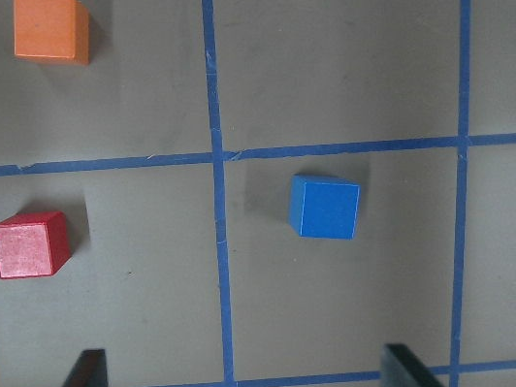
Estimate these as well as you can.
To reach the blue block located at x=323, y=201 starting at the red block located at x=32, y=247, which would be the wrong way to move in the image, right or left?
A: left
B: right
A
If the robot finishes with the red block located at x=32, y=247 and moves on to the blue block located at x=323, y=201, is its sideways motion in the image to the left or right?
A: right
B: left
A
